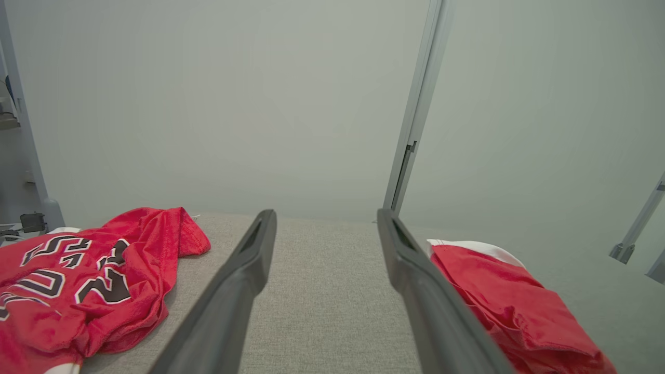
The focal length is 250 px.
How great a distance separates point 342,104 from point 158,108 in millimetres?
459

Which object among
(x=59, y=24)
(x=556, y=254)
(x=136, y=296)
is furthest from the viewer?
(x=59, y=24)

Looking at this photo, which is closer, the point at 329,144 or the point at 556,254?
the point at 556,254

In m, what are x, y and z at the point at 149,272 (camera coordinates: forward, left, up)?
(0.255, 0.187, -0.075)

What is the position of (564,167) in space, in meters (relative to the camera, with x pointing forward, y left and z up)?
(0.823, -0.773, 0.105)

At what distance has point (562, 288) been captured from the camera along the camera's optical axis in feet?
1.207

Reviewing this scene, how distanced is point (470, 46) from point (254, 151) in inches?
25.14

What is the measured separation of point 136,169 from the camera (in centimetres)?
66.5

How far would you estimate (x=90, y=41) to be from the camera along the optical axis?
54.2 centimetres

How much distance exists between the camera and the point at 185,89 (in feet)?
2.002

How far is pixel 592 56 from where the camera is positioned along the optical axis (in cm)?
68.9

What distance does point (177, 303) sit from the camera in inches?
10.17

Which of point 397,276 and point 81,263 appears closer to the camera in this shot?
point 397,276

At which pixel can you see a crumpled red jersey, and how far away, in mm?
[78,276], 246 mm

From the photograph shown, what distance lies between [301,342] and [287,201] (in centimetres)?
54.8

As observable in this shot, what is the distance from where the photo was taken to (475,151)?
0.775 m

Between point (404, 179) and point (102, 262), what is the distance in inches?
28.32

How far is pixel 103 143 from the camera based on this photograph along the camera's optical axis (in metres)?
0.629
